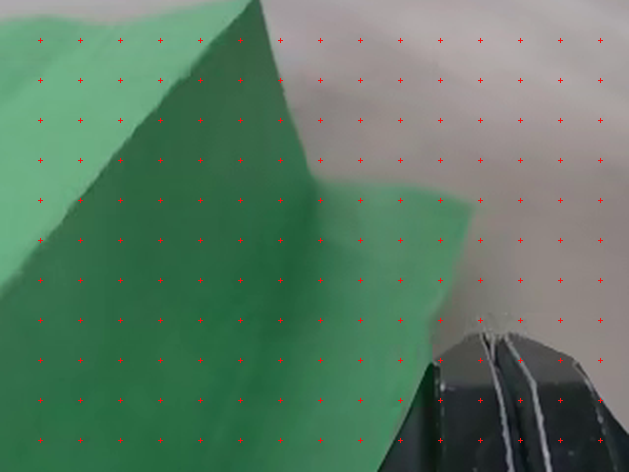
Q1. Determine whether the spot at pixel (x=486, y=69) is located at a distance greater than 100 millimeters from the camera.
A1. yes

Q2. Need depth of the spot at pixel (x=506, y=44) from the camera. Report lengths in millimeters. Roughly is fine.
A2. 253

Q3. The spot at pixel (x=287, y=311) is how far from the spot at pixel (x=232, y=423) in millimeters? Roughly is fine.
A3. 24

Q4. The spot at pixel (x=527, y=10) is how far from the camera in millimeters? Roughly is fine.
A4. 273

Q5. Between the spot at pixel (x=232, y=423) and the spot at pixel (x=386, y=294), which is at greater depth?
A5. spot at pixel (x=386, y=294)

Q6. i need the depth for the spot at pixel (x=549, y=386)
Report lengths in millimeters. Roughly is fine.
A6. 72

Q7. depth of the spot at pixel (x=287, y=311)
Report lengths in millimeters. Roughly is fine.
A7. 138

